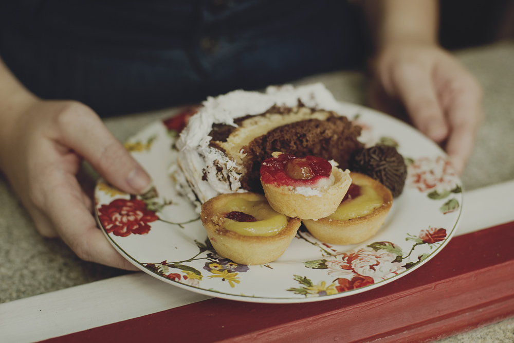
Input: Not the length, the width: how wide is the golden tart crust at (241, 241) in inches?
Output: 1.8 inches
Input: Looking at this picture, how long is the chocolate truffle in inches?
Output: 1.3 inches
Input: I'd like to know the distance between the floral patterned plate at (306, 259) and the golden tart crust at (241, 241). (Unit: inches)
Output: 1.6 inches
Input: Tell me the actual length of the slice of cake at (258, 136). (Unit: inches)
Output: 4.3 inches
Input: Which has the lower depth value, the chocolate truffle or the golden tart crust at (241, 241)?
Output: The golden tart crust
